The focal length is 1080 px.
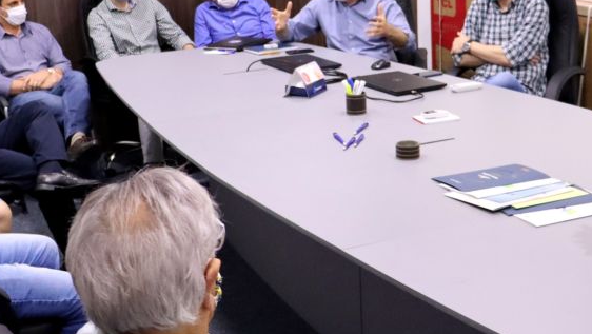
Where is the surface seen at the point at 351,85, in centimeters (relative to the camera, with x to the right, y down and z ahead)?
(21, -30, 403)

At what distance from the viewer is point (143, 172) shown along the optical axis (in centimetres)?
178

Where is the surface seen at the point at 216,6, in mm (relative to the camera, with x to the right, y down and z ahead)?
(-477, -961, 6448)

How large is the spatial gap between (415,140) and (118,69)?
97.8 inches

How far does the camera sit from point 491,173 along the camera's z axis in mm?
3047

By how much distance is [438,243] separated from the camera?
8.27 ft

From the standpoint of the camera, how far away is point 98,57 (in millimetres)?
6256

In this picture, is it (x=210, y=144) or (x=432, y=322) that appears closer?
(x=432, y=322)

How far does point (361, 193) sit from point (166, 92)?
1.95m

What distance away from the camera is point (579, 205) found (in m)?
2.74

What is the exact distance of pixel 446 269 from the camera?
2360 mm

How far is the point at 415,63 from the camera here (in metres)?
5.56

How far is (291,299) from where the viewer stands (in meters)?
4.00

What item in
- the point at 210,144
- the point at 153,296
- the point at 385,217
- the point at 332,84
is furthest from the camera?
the point at 332,84

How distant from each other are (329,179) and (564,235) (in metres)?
0.79

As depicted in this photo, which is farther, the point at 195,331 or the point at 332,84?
the point at 332,84

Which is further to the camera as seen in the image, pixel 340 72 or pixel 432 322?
pixel 340 72

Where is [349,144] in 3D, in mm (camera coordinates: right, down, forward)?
(172, -72, 3489)

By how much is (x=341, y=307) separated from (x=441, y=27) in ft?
12.6

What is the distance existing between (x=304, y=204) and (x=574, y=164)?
82cm

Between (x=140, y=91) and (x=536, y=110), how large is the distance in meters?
1.81

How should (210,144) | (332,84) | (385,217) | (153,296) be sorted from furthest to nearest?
1. (332,84)
2. (210,144)
3. (385,217)
4. (153,296)

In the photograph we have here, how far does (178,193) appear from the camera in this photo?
67.3 inches
